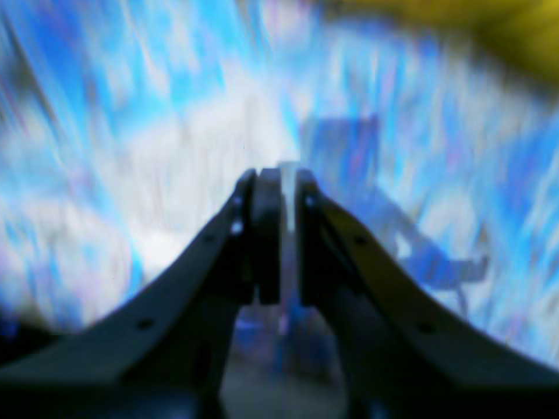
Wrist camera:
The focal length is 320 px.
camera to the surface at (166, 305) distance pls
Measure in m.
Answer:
0.061
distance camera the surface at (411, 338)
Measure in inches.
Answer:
2.1
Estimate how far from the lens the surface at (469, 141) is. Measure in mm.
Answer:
176
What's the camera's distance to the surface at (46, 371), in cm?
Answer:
4.5
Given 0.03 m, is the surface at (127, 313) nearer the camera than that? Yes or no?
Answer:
No
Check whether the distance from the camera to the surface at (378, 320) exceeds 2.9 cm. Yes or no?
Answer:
Yes
